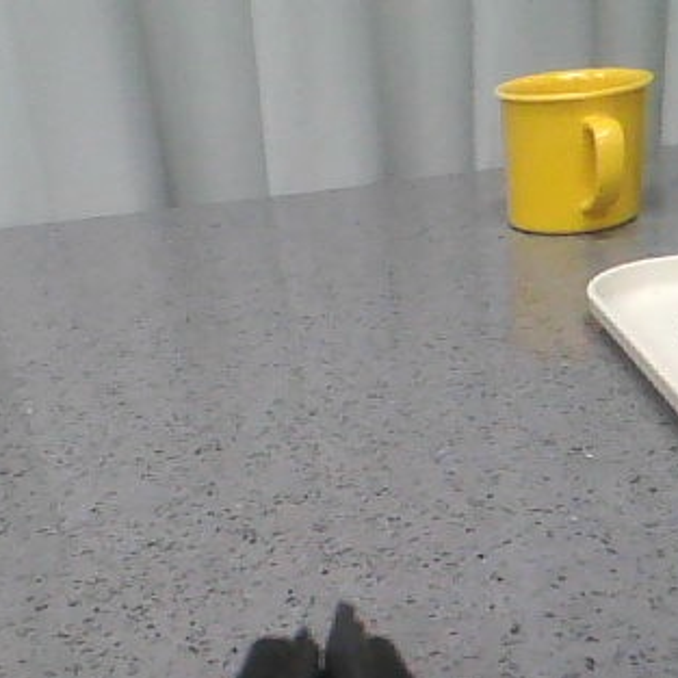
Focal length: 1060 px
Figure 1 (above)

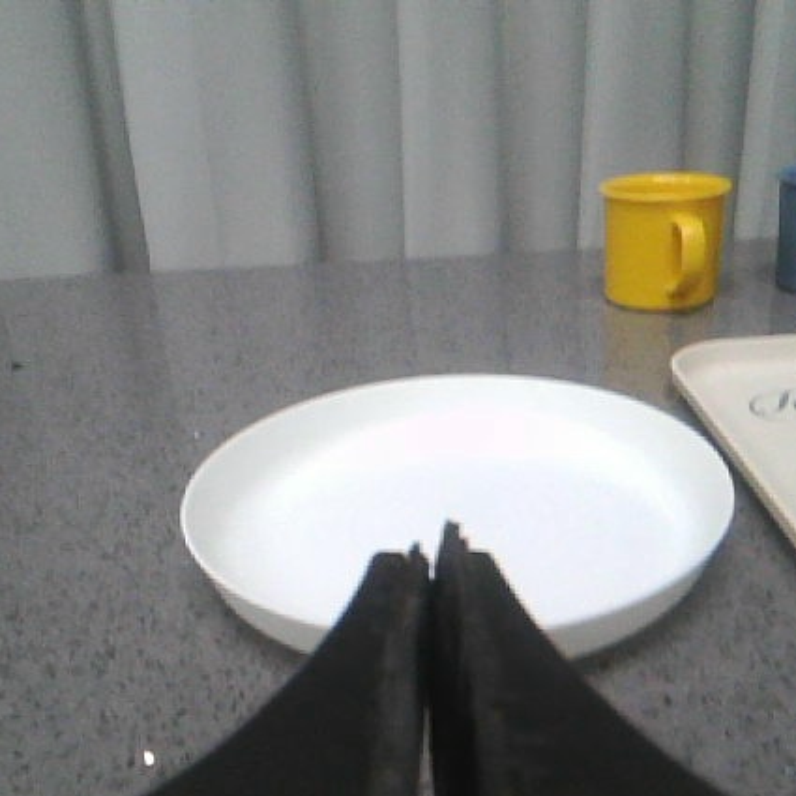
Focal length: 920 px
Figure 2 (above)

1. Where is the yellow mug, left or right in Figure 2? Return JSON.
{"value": "right"}
